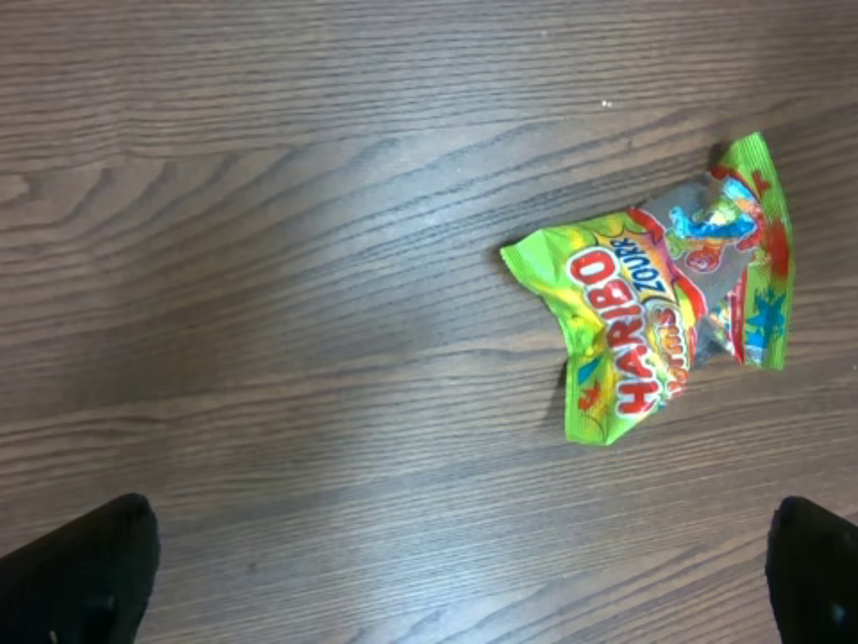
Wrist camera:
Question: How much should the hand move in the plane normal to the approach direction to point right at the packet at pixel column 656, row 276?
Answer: 11.4 centimeters to the right, then 4.7 centimeters down.

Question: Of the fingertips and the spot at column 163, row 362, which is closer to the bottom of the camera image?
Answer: The fingertips.

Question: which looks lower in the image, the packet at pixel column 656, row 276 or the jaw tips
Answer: The jaw tips.

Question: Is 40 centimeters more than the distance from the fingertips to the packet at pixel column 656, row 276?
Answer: Yes.

